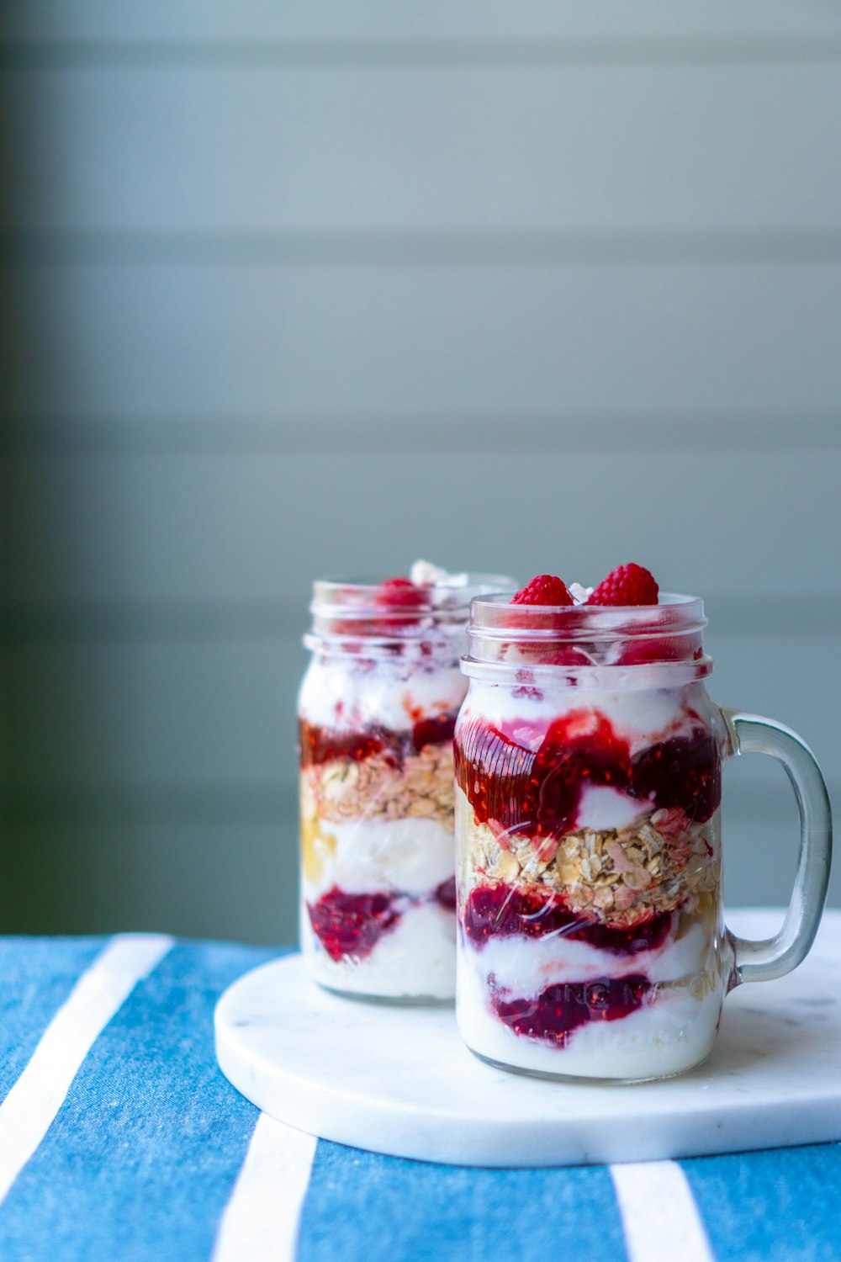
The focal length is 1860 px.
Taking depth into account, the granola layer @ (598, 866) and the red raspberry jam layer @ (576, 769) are 1.1 in apart.
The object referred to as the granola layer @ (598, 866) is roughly 2.7 in long.
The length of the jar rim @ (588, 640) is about 2.6 in.
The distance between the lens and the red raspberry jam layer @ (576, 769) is 20.3 in.
